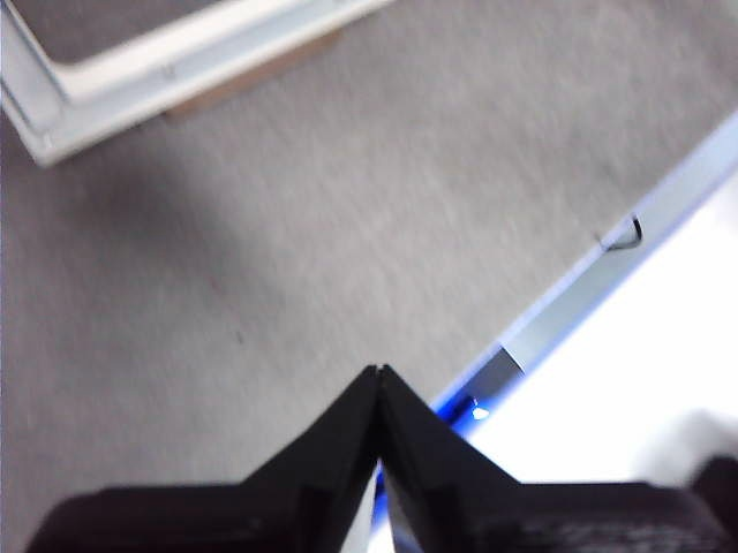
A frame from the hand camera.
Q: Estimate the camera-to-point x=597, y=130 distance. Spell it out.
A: Forty-two centimetres
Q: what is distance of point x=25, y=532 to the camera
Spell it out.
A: Twenty-seven centimetres
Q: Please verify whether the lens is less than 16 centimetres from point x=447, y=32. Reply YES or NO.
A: NO
